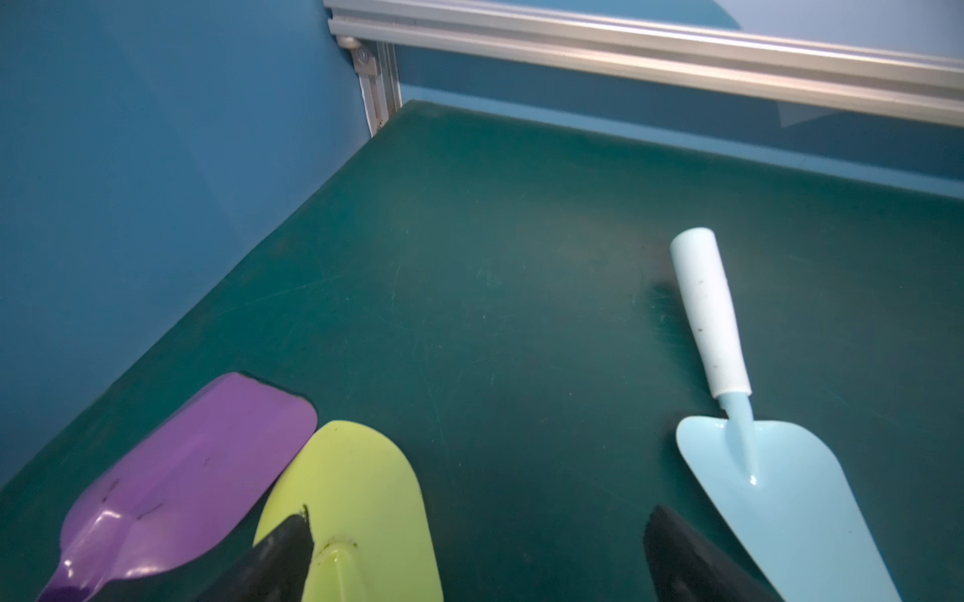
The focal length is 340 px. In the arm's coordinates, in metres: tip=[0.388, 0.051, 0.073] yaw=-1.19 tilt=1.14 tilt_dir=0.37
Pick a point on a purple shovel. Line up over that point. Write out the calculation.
Purple shovel: at (199, 458)
Going straight down, the gripper lands at: (467, 559)
Error right in the picture ≈ -0.125 m
Error up in the picture ≈ 0.037 m
Picture right, in the arm's axes = (cos(yaw), sin(yaw)) = (cos(-1.19), sin(-1.19)) = (0.372, -0.928)
Picture up, in the arm's axes = (-sin(yaw), cos(yaw)) = (0.928, 0.372)
Move = error right * picture right + error up * picture up = -0.125 * (0.372, -0.928) + 0.037 * (0.928, 0.372) = (-0.012, 0.130) m
Target = tip + move = (0.388, 0.051) + (-0.012, 0.130) = (0.376, 0.181) m
Distance to move = sqrt((-0.012)^2 + 0.130^2) = 0.131 m
Lined up to begin with (within 0.02 m)? 0.131 >= 0.02, so no
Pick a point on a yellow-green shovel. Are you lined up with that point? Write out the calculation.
Yellow-green shovel: at (354, 484)
Going straight down, the gripper lands at: (467, 559)
Error right in the picture ≈ -0.051 m
Error up in the picture ≈ 0.027 m
Picture right, in the arm's axes = (cos(yaw), sin(yaw)) = (cos(-1.19), sin(-1.19)) = (0.372, -0.928)
Picture up, in the arm's axes = (-sin(yaw), cos(yaw)) = (0.928, 0.372)
Move = error right * picture right + error up * picture up = -0.051 * (0.372, -0.928) + 0.027 * (0.928, 0.372) = (0.006, 0.057) m
Target = tip + move = (0.388, 0.051) + (0.006, 0.057) = (0.394, 0.108) m
Distance to move = sqrt(0.006^2 + 0.057^2) = 0.057 m
Lined up (within 0.02 m)? 0.057 >= 0.02, so no
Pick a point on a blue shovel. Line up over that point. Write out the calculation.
Blue shovel: at (772, 495)
Going straight down, the gripper lands at: (467, 559)
Error right in the picture ≈ 0.136 m
Error up in the picture ≈ 0.020 m
Picture right, in the arm's axes = (cos(yaw), sin(yaw)) = (cos(-1.19), sin(-1.19)) = (0.372, -0.928)
Picture up, in the arm's axes = (-sin(yaw), cos(yaw)) = (0.928, 0.372)
Move = error right * picture right + error up * picture up = 0.136 * (0.372, -0.928) + 0.020 * (0.928, 0.372) = (0.069, -0.119) m
Target = tip + move = (0.388, 0.051) + (0.069, -0.119) = (0.457, -0.068) m
Distance to move = sqrt(0.069^2 + (-0.119)^2) = 0.138 m
Lined up to begin with (within 0.02 m)? 0.138 >= 0.02, so no
